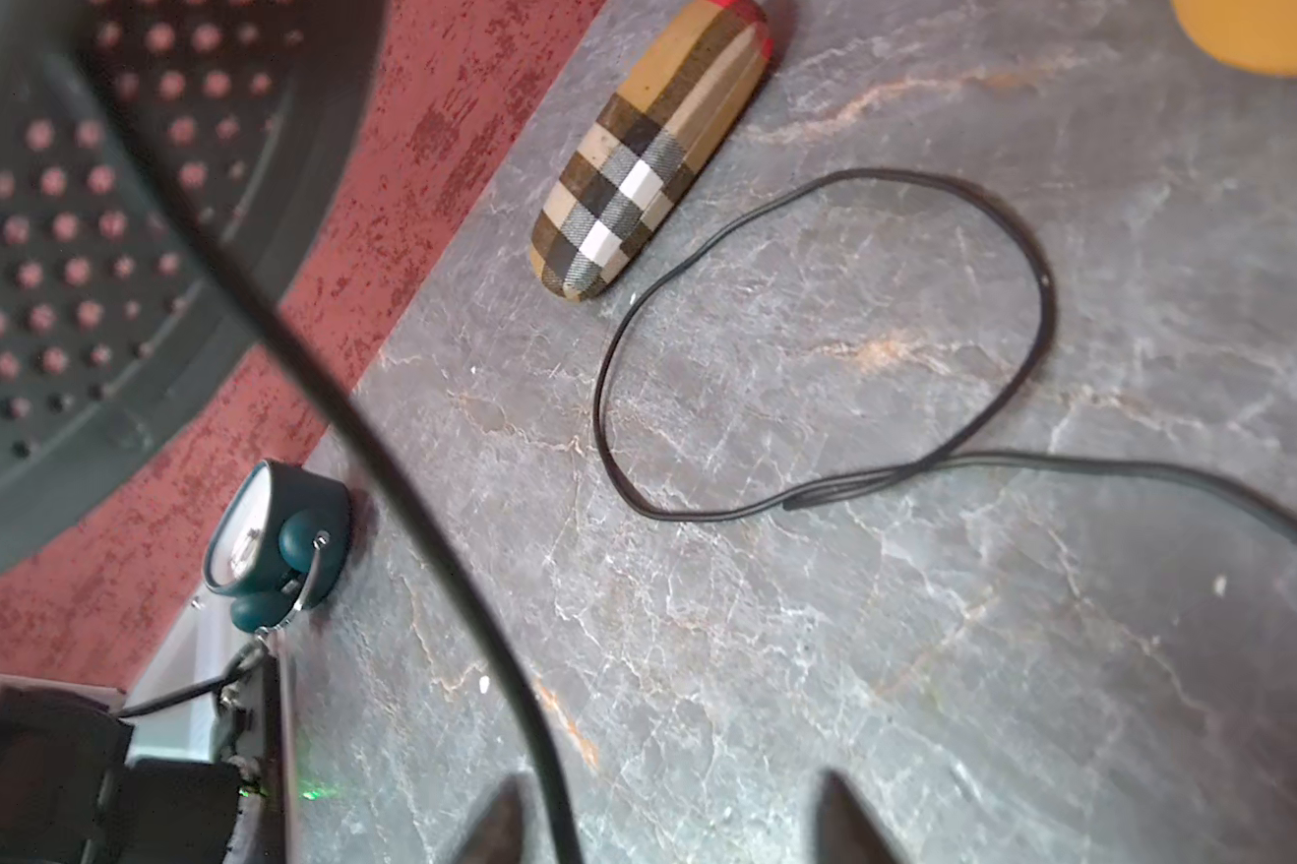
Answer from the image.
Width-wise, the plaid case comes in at 2.3 inches.
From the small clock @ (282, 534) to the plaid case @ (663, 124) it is 12.4 inches.
